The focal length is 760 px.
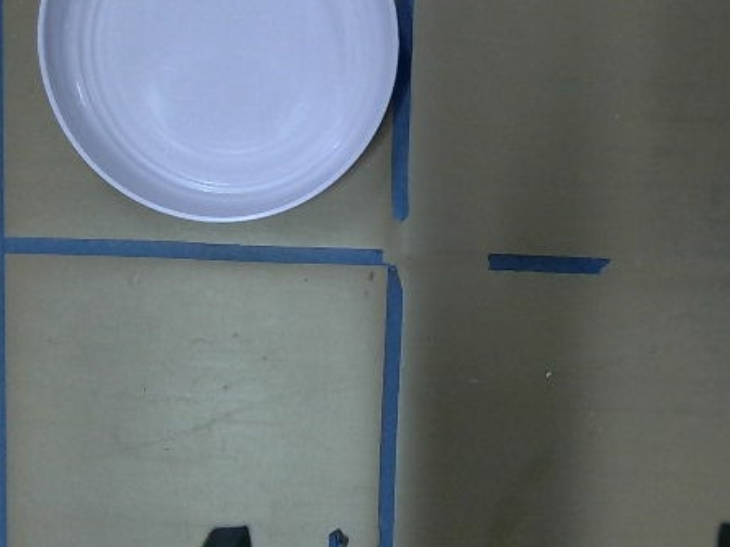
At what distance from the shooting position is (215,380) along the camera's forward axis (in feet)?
1.57

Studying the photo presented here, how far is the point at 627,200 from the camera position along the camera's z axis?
44.9 centimetres

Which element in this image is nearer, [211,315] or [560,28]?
[560,28]

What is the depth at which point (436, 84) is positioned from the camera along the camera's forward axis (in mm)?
448

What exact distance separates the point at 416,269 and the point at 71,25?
243 millimetres

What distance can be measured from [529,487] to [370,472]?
0.329 feet

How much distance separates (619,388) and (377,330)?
15.5 cm

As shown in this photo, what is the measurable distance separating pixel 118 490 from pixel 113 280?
0.432 feet

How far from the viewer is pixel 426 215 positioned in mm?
458

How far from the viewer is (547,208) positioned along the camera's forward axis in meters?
0.45

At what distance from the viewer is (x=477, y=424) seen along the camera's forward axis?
47.1 cm

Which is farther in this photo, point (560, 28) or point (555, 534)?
point (555, 534)

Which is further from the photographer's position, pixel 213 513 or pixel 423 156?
pixel 213 513

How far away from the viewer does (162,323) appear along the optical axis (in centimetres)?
47.6

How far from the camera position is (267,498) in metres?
0.48

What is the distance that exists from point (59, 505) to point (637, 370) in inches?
14.56

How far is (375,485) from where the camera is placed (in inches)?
18.90

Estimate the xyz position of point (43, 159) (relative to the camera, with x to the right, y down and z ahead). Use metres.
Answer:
(-0.191, -0.068, 0.468)

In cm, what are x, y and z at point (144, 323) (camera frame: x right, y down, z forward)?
(-13.3, 3.0, 47.6)

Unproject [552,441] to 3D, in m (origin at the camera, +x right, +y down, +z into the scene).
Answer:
(0.117, 0.105, 0.469)
